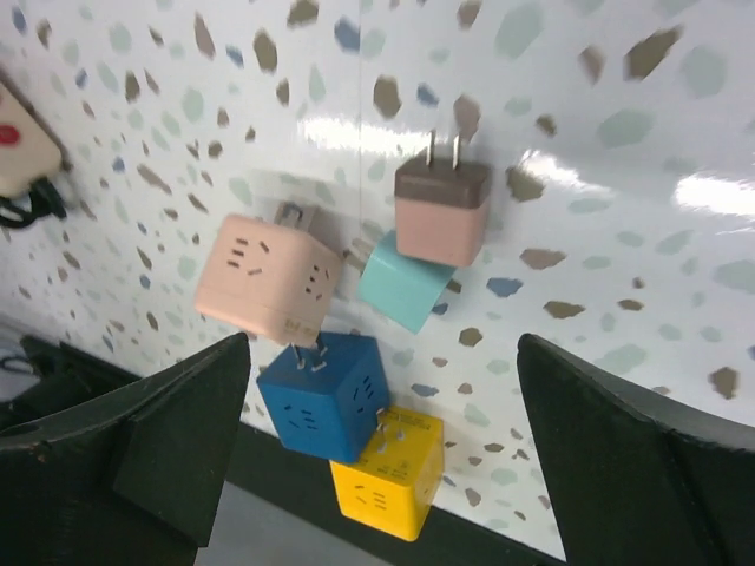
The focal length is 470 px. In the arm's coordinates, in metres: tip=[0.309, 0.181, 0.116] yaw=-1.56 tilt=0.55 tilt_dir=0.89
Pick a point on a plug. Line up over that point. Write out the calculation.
Plug: pixel (441, 193)
Going straight down, the gripper lands at: (462, 243)
Offset right in the image: about -0.011 m
Offset up in the image: about 0.022 m
Image right, in the arm's axes = (cos(yaw), sin(yaw)) = (cos(-1.56), sin(-1.56)) = (0.011, -1.000)
Image up, in the arm's axes = (-sin(yaw), cos(yaw)) = (1.000, 0.011)
Move = offset right * image right + offset up * image up = -0.011 * (0.011, -1.000) + 0.022 * (1.000, 0.011) = (0.022, 0.011) m
New position = tip + move = (0.309, 0.181) + (0.022, 0.011) = (0.331, 0.192) m
Length of the move = sqrt(0.022^2 + 0.011^2) = 0.025 m
Lined up already (within 0.02 m)? 0.025 >= 0.02, so no
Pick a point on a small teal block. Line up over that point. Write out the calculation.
Small teal block: pixel (402, 285)
Going straight down, the gripper lands at: (462, 243)
Offset right in the image: about -0.029 m
Offset up in the image: about -0.030 m
Image right, in the arm's axes = (cos(yaw), sin(yaw)) = (cos(-1.56), sin(-1.56)) = (0.011, -1.000)
Image up, in the arm's axes = (-sin(yaw), cos(yaw)) = (1.000, 0.011)
Move = offset right * image right + offset up * image up = -0.029 * (0.011, -1.000) + (-0.030) * (1.000, 0.011) = (-0.030, 0.029) m
New position = tip + move = (0.309, 0.181) + (-0.030, 0.029) = (0.279, 0.210) m
Length of the move = sqrt((-0.030)^2 + 0.029^2) = 0.042 m
Lined up already (within 0.02 m)? 0.042 >= 0.02, so no
